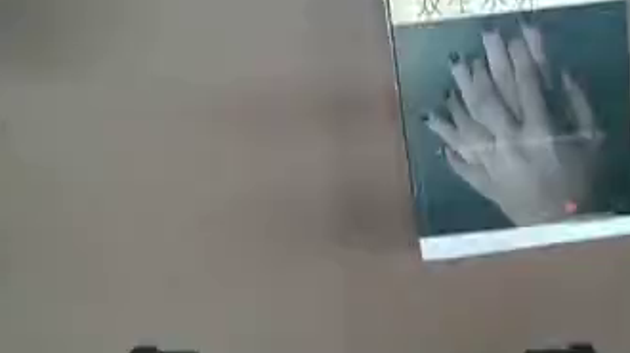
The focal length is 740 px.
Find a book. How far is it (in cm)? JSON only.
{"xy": [508, 16], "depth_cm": 52.2}
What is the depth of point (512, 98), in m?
0.532
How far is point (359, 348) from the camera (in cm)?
62.8
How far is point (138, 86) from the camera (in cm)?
58.3
